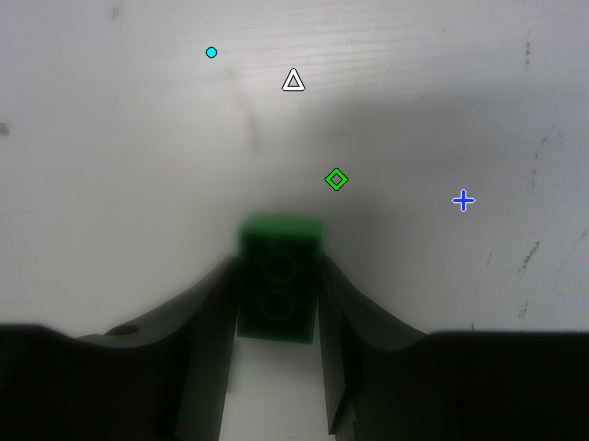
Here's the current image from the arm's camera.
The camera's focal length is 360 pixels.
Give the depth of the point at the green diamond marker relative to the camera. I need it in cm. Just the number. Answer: 15.0
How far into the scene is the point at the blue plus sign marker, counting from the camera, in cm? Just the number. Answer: 14.8
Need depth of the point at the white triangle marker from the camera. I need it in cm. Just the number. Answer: 14.0
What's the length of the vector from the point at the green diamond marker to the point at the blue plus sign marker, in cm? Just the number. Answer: 5.3
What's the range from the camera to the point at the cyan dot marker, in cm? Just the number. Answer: 14.0
